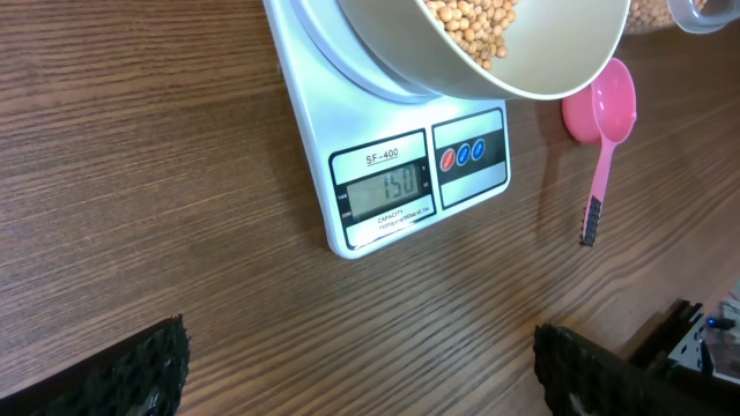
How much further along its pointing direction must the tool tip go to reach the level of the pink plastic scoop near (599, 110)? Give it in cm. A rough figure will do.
27
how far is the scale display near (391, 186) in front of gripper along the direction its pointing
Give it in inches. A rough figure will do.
5
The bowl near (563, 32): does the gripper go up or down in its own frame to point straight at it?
up
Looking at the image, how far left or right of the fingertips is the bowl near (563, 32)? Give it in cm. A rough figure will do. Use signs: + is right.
10
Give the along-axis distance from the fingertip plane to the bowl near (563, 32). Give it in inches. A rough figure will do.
6
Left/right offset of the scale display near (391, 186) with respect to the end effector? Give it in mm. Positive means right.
12
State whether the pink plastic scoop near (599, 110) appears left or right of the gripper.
right
